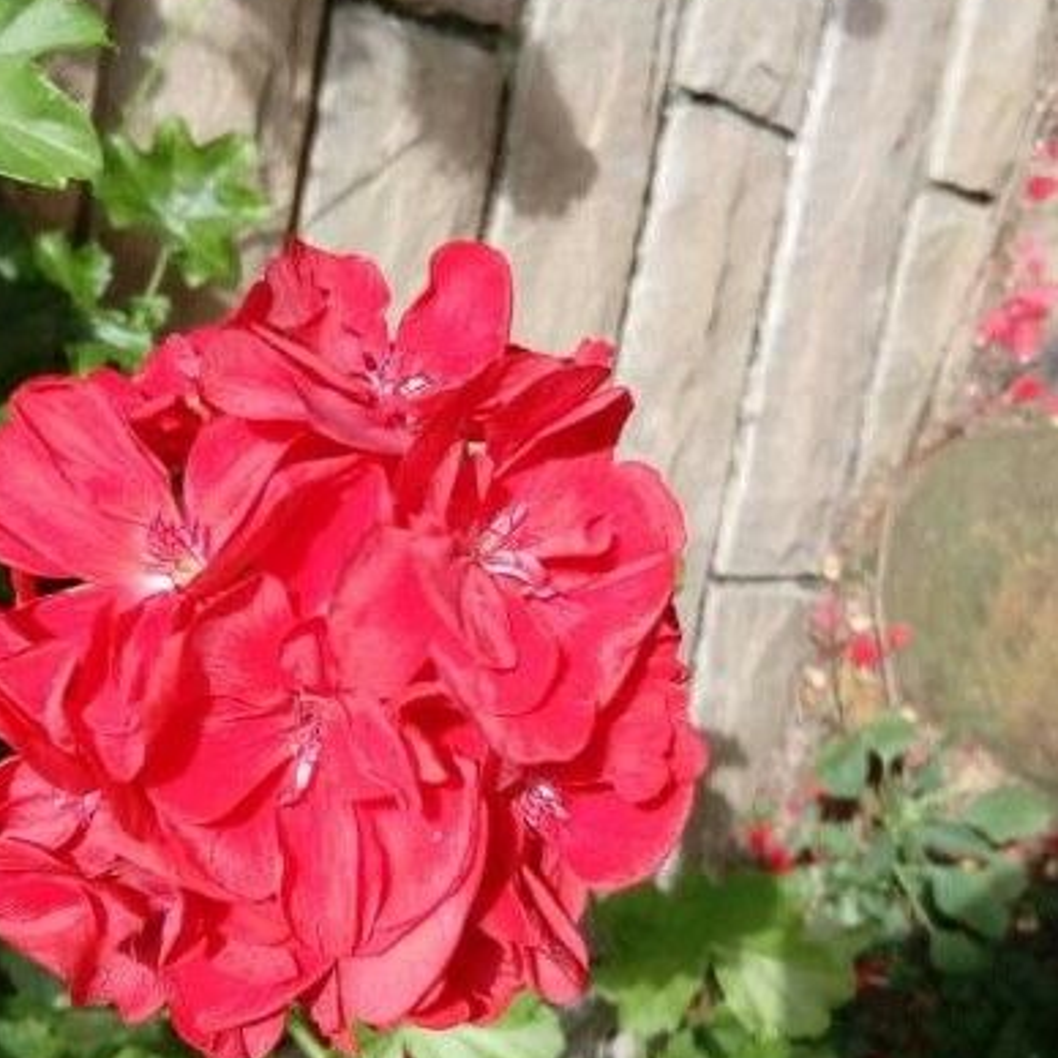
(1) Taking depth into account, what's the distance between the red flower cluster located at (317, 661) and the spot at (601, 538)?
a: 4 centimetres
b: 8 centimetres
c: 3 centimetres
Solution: a
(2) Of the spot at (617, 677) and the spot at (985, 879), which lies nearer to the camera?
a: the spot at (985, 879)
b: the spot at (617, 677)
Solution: b
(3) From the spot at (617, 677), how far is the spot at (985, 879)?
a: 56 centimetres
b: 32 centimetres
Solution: b
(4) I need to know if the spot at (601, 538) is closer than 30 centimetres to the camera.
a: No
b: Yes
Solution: a
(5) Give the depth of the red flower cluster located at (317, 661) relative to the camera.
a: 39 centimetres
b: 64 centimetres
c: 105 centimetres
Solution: a
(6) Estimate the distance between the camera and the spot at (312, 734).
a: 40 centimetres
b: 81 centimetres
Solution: a
